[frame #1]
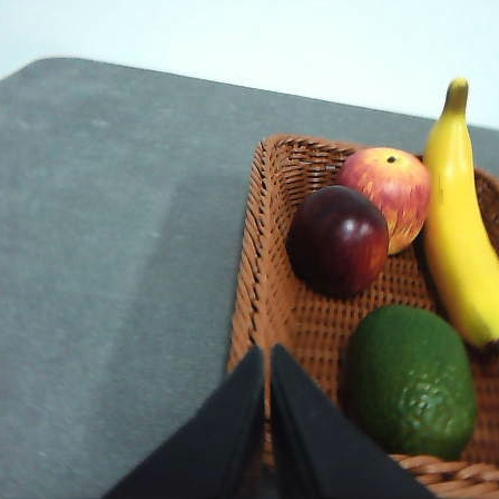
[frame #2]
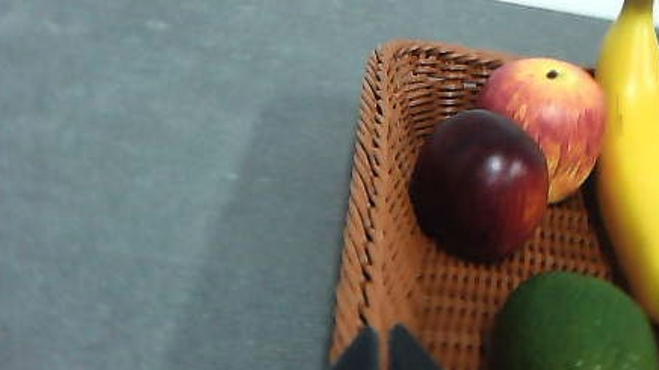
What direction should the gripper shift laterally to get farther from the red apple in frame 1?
Left.
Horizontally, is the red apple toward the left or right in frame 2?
Right.
